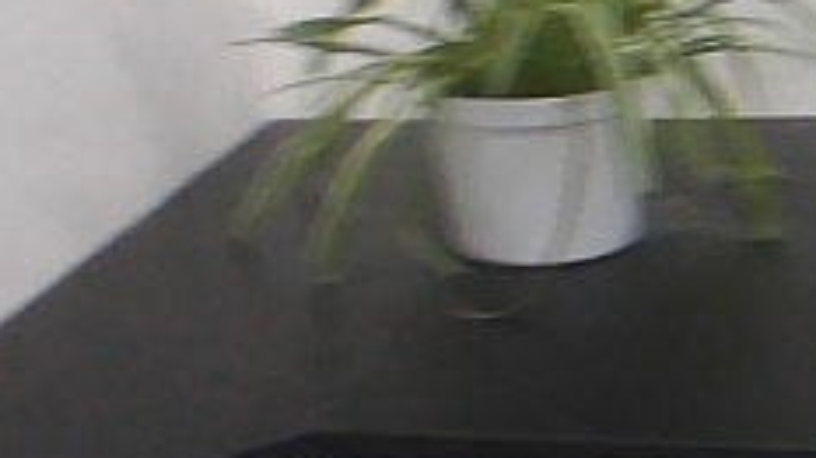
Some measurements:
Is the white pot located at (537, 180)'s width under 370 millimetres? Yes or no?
Yes

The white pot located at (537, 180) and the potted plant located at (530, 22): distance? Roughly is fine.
115 millimetres

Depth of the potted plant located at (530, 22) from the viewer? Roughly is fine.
1153 millimetres

